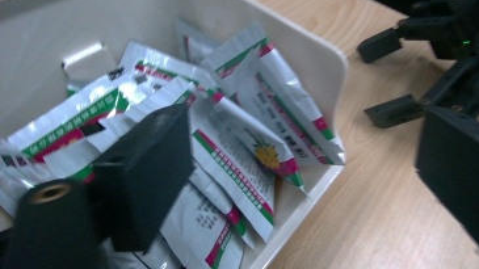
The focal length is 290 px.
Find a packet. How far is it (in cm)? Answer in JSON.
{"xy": [260, 82], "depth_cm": 14.9}
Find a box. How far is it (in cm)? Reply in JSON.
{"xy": [122, 3], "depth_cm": 16.6}
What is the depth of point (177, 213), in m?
0.114
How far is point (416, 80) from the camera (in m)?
0.288
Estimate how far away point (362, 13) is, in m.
0.352
